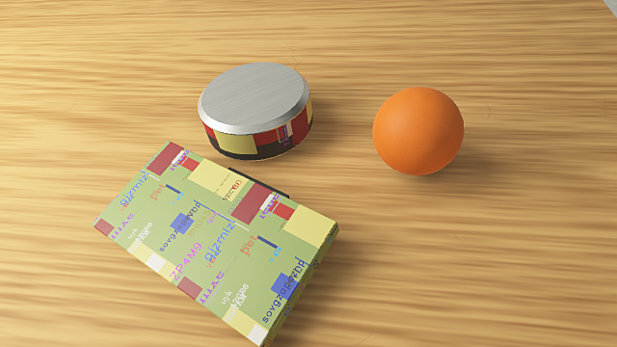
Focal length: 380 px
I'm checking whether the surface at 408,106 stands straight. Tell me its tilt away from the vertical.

68 degrees

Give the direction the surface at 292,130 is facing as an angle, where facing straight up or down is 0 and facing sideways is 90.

90 degrees

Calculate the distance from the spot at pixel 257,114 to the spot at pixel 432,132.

117 mm

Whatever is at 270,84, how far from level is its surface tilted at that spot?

0 degrees

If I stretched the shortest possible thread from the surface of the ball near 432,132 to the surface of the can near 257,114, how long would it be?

52 mm

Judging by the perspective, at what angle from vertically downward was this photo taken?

42 degrees

